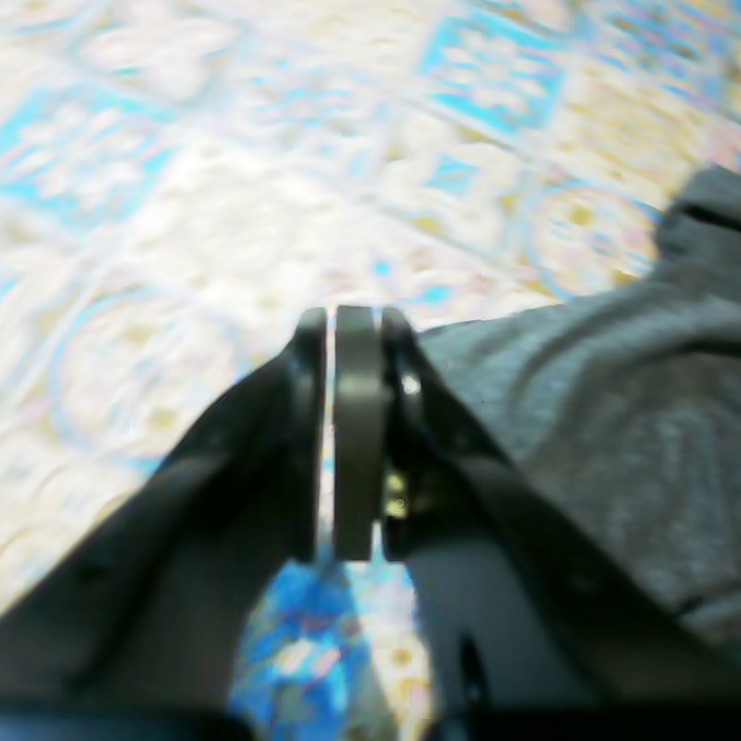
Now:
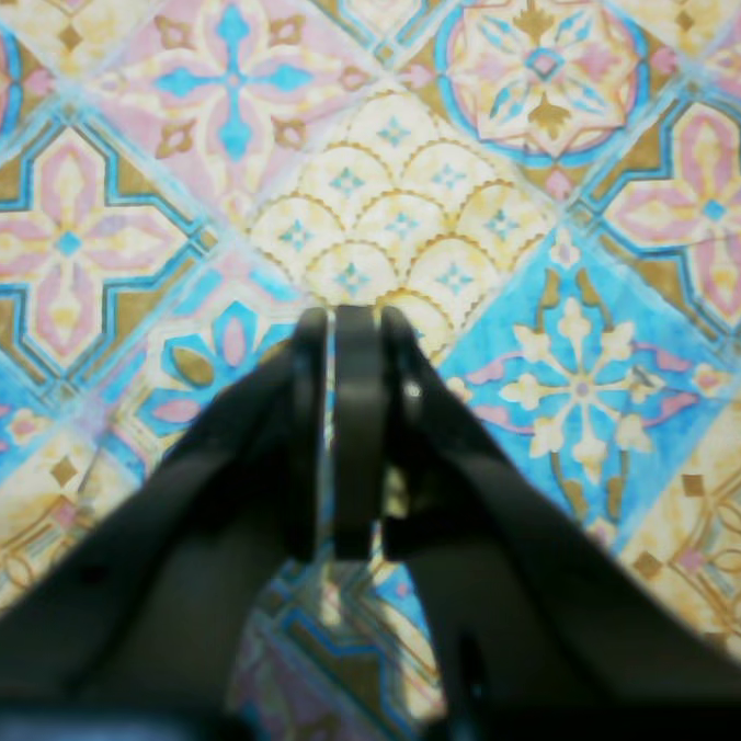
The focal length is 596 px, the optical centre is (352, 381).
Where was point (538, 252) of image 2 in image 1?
hidden
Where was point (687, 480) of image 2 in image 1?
[347, 739]
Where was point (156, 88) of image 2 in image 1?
out of view
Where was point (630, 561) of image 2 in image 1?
out of view
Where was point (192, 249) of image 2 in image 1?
out of view
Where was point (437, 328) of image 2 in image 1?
hidden
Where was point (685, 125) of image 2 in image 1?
hidden
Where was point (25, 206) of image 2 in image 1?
out of view
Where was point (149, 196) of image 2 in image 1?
out of view
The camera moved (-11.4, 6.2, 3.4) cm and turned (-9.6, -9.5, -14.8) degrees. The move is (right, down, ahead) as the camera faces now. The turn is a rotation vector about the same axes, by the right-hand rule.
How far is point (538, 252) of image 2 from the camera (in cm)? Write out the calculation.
Same point in image 1: hidden, so can't triangulate
Estimated depth ≈ 22.8 cm
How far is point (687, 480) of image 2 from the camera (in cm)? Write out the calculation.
Same point in image 1: (347, 739)
Lens distortion: small
Without the rotation = (347, 739) rotated by (9.6, 9.5, 14.8) degrees = (370, 616)
Parallax in x = 370 − 687 = -317 px
Pixels from centre = 370 − 352 = 18 px
Depth = (focal length × move right − pixels from centre × move ahead) ÷ parallax = (596 × (-11.4) − 18 × 3.4) ÷ (-317) = (-6794.4 − 61.2) ÷ (-317) = -6855.6 ÷ (-317) = 21.6 cm
